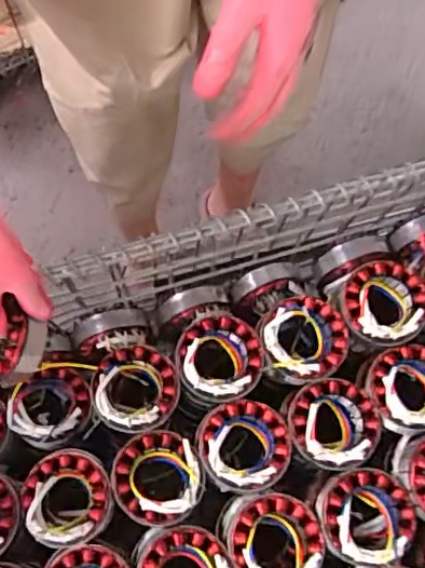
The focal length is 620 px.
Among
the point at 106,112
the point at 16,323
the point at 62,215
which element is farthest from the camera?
the point at 62,215

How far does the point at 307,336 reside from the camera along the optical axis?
0.695 metres

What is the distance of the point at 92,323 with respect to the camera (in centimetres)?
67.4

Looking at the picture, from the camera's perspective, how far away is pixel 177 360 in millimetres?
611

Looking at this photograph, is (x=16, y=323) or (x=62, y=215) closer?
(x=16, y=323)

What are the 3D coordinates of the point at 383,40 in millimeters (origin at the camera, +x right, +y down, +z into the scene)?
(336, -479, 1272)

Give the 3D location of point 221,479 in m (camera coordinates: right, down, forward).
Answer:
(0.009, 0.188, 0.589)

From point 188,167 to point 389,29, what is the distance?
1.647 ft

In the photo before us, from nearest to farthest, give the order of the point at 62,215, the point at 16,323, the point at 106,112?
the point at 16,323 → the point at 106,112 → the point at 62,215

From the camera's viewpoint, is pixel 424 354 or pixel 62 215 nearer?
pixel 424 354

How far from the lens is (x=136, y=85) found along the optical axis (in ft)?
2.153

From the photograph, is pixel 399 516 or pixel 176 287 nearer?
pixel 399 516

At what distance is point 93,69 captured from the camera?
62.7cm

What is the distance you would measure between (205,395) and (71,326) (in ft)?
0.584

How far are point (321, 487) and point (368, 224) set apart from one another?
290 mm

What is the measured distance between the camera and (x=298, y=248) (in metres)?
0.698

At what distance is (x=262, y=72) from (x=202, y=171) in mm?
737

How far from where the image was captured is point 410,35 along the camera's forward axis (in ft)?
4.161

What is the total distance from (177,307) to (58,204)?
20.68 inches

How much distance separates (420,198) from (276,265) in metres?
0.173

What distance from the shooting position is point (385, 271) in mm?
653

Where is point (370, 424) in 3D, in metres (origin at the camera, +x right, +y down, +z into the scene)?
(0.152, 0.136, 0.601)

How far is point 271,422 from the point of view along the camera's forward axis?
60.8 cm
